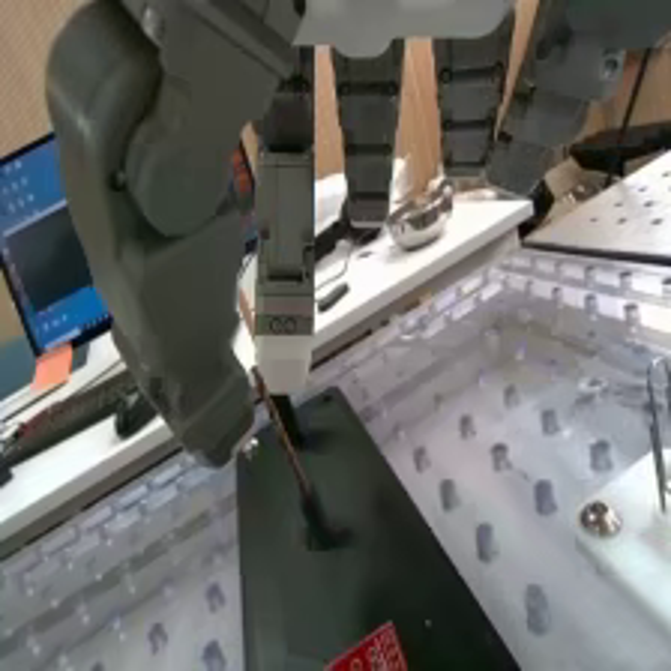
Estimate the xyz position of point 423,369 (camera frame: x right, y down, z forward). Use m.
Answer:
(0.050, 0.016, 0.246)

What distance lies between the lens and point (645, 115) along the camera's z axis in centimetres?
214.2

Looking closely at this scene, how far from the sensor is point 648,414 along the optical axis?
15.0cm

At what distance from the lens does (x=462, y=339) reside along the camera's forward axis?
0.841 feet

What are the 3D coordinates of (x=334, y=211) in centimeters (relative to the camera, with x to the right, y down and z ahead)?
(-1.5, -22.7, 101.0)

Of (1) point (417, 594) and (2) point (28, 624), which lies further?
(2) point (28, 624)

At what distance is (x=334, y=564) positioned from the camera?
14.5 centimetres

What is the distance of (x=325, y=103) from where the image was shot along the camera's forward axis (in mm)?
2384

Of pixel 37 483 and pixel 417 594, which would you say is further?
pixel 37 483

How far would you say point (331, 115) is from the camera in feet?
7.879

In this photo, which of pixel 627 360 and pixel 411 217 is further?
pixel 411 217

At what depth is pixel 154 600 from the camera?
18.5cm

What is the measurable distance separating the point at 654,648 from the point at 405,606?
60mm

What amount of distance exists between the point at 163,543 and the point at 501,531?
0.173m

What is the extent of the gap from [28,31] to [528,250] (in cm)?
280.3

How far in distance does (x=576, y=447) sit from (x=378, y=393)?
4.50 inches

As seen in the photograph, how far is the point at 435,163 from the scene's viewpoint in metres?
2.643

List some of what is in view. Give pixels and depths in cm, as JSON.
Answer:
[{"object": "dark plate", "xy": [375, 555], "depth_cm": 14.1}, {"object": "black holder", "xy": [325, 534], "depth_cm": 15.6}]
